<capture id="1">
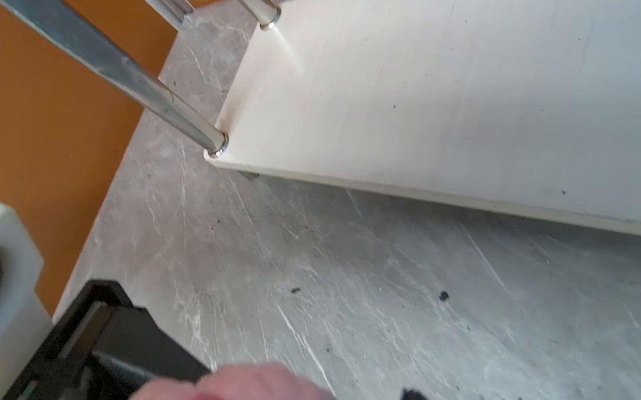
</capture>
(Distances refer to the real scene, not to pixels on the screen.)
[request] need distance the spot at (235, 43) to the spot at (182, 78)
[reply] 12.3 cm
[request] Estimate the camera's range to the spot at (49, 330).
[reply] 13.4 cm
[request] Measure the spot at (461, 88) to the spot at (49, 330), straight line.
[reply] 29.0 cm
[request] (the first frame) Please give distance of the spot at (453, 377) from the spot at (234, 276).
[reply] 22.9 cm
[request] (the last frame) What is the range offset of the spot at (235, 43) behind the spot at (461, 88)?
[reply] 30.1 cm
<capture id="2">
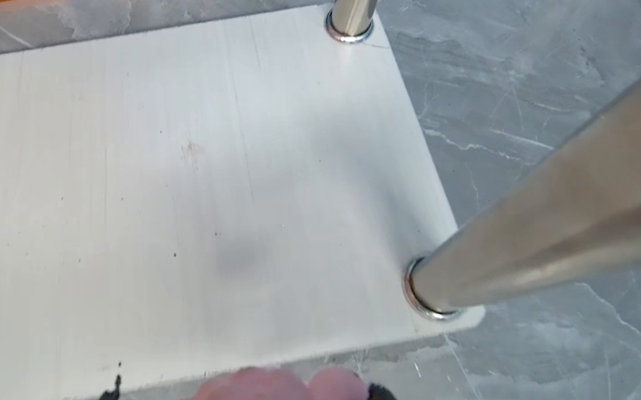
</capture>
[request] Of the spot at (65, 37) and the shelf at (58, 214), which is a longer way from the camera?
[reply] The spot at (65, 37)
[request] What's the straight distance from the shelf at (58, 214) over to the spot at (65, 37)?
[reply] 20.0 cm
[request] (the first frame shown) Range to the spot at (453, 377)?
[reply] 30.1 cm
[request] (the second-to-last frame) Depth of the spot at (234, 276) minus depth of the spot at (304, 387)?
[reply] 32.9 cm
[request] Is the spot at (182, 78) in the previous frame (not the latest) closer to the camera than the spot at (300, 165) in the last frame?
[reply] No
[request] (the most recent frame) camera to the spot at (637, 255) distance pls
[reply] 10.7 cm
